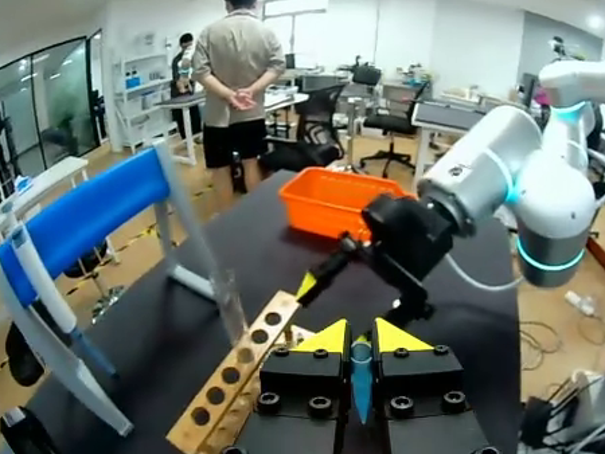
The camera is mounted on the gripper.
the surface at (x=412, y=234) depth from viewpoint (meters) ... 0.24
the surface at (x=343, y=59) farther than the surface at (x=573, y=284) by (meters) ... 3.52
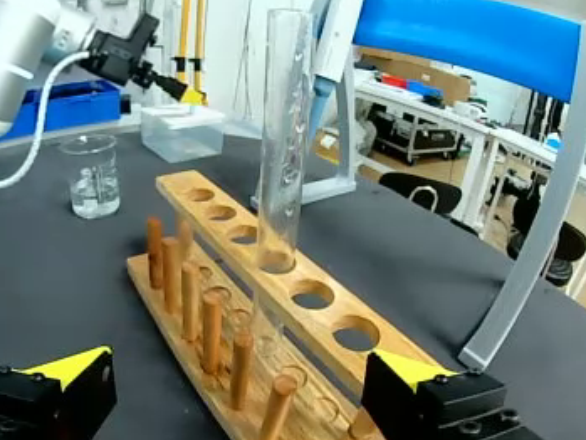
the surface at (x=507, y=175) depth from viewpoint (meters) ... 2.74
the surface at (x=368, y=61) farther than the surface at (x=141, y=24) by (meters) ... 2.77
